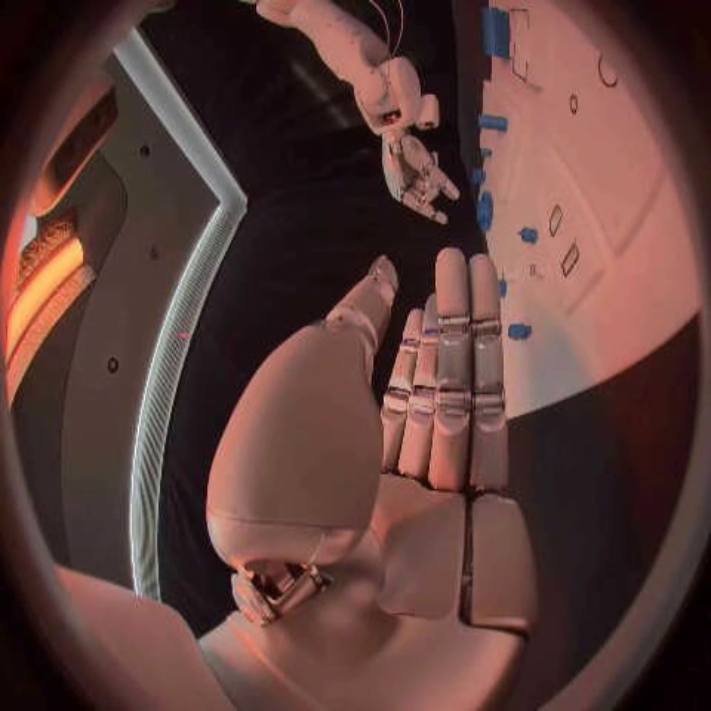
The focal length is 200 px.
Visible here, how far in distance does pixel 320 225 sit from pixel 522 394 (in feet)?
3.311

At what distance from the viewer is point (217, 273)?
3.828 feet

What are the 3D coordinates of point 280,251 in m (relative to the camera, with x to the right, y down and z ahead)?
(-0.418, -0.451, 0.977)

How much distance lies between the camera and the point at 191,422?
0.862 m

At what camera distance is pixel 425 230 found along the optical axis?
0.734 meters

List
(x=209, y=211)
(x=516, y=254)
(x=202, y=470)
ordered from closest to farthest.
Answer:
(x=516, y=254) < (x=202, y=470) < (x=209, y=211)

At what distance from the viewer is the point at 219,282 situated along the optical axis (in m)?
1.109

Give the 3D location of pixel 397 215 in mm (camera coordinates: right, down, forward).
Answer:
(171, -497, 798)

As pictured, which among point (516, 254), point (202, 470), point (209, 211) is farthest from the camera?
point (209, 211)

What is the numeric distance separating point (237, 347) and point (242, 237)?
2.401 ft

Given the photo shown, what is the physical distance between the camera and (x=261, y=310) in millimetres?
896

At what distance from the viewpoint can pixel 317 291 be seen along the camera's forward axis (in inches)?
32.03

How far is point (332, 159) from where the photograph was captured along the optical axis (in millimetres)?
1046

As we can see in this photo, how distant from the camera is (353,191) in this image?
93.7 centimetres

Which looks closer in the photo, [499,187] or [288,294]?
[499,187]

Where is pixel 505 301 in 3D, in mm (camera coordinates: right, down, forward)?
(218, -65, 248)

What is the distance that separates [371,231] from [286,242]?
47.6 cm

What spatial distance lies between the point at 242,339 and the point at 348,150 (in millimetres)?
1073

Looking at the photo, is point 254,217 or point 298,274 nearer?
point 298,274

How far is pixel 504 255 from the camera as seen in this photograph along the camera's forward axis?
242 millimetres

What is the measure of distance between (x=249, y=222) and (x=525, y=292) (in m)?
1.591

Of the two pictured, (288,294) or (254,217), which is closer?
(288,294)

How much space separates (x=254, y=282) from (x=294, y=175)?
29.80 inches
